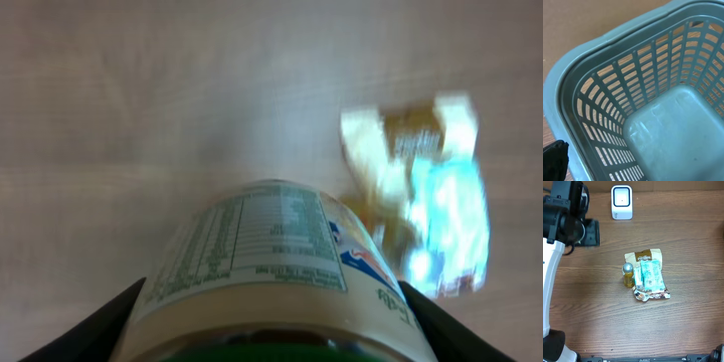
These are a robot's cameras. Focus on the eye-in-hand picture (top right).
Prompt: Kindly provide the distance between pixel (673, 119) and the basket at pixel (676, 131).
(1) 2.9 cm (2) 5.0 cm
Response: (1) 2.9 cm

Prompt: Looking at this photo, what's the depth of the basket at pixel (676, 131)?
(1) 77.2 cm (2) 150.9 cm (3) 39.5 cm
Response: (3) 39.5 cm

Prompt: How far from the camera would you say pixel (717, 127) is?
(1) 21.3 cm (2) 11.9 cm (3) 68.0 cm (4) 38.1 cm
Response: (4) 38.1 cm

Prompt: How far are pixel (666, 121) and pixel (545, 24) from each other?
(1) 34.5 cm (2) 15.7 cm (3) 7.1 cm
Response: (1) 34.5 cm

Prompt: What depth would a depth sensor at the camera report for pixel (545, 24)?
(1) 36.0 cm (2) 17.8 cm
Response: (1) 36.0 cm

